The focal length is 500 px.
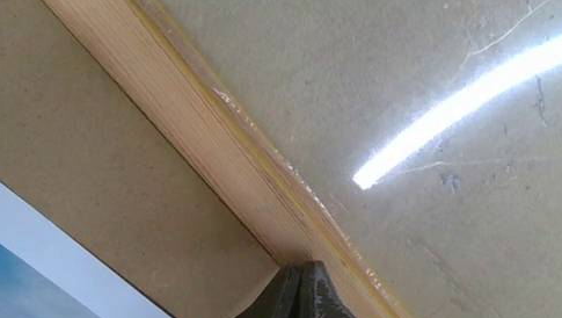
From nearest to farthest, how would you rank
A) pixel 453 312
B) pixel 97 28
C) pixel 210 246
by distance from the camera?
pixel 97 28 → pixel 210 246 → pixel 453 312

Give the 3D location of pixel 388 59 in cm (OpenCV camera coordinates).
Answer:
(3.4, -3.1, 15.5)

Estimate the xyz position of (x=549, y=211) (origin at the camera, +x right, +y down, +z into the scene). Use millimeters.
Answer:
(102, 20, 178)

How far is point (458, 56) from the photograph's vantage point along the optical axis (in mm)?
158

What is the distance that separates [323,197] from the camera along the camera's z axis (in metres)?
0.163

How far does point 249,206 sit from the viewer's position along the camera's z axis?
6.05 inches

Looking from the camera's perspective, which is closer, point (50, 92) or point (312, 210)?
point (50, 92)

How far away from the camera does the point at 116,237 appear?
15.5cm

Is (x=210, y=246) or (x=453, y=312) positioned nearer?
(x=210, y=246)

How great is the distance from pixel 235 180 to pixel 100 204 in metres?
0.040

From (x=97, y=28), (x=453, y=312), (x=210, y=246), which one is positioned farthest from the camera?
(x=453, y=312)

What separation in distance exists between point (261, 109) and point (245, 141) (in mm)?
11

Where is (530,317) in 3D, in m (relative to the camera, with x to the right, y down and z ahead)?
(0.101, 0.064, 0.189)

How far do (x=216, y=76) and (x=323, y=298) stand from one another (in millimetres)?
74

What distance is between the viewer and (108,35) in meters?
0.138

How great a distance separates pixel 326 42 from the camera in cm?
15.1

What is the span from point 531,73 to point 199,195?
0.384ft

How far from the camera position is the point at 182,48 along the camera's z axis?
0.476ft

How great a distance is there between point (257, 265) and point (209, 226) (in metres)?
0.021

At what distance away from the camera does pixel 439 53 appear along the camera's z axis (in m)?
0.157

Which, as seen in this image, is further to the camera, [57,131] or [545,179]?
[545,179]

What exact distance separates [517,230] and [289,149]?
93 mm

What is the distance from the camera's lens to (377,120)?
159mm
